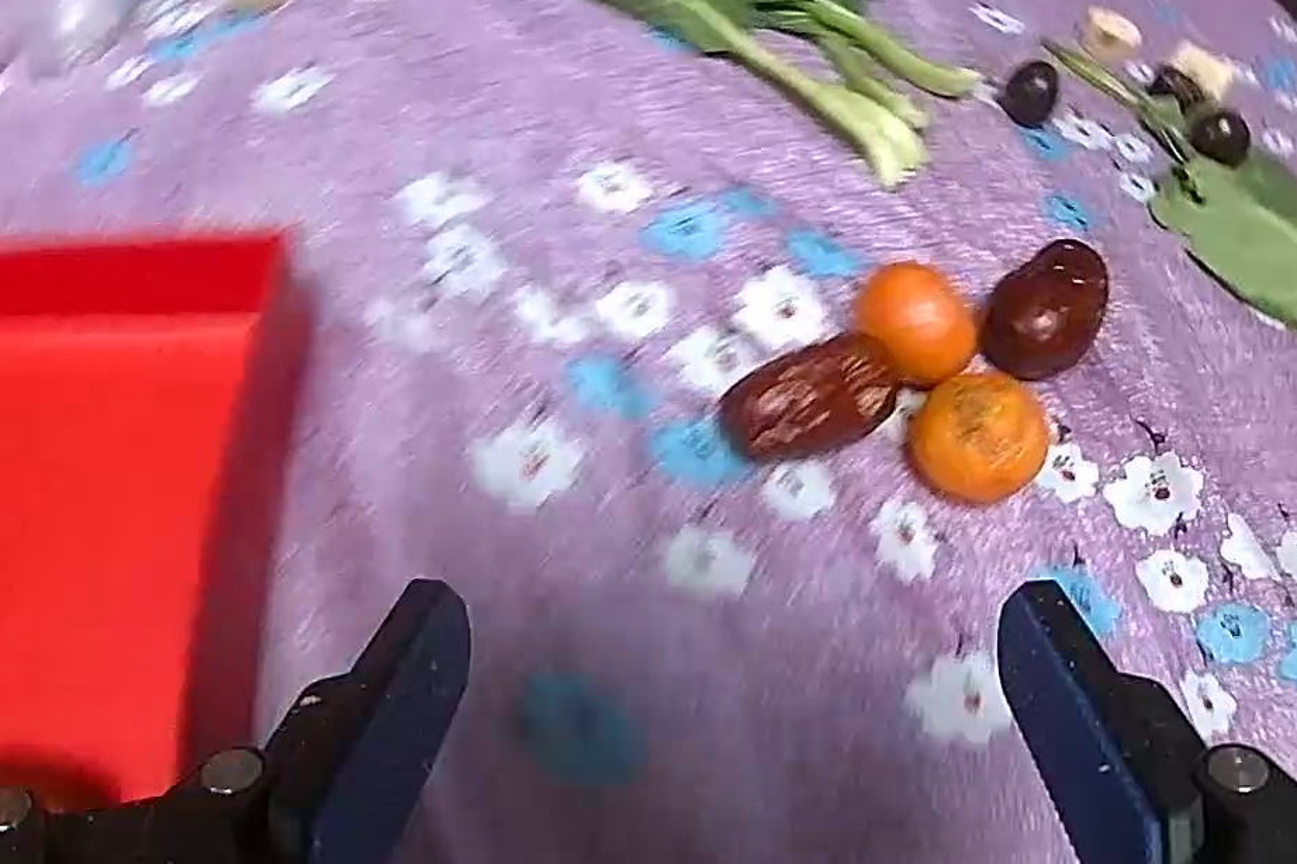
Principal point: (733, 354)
Provide the 3D position vector of the dark date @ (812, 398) in the camera's frame, axes x right, y up, z backward, in cm. -> 1.7, -0.9, -19.8
